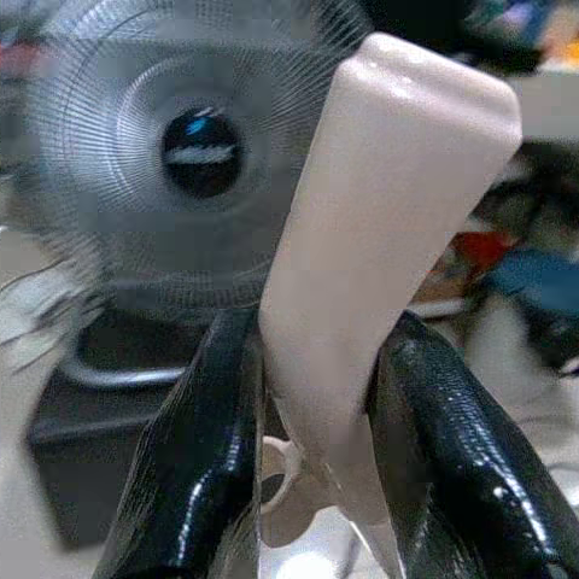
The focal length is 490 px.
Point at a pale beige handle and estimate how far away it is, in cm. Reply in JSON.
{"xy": [387, 205], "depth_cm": 6.6}
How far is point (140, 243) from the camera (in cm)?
60.9
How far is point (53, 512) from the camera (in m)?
0.74
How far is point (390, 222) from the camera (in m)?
0.07
